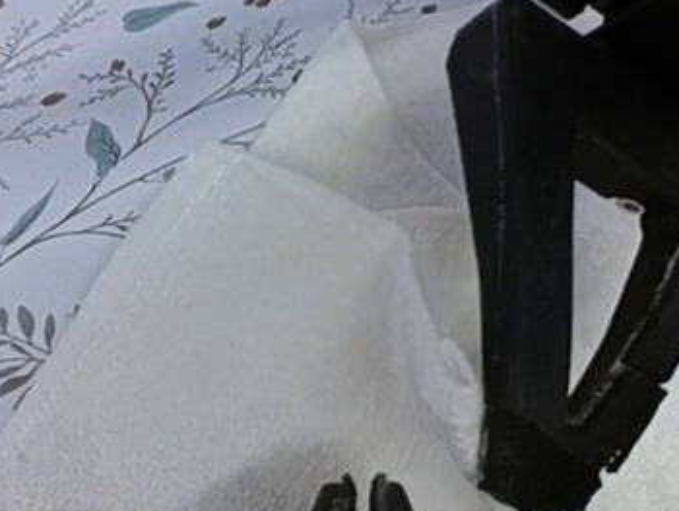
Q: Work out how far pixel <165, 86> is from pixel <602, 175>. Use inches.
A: 6.4 in.
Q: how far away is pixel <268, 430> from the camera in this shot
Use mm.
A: 133 mm.
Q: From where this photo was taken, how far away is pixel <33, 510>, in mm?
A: 120 mm.
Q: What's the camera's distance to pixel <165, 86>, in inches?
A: 8.8 in.
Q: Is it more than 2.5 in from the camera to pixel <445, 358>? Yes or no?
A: Yes.
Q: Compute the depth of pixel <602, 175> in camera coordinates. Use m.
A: 0.110 m.
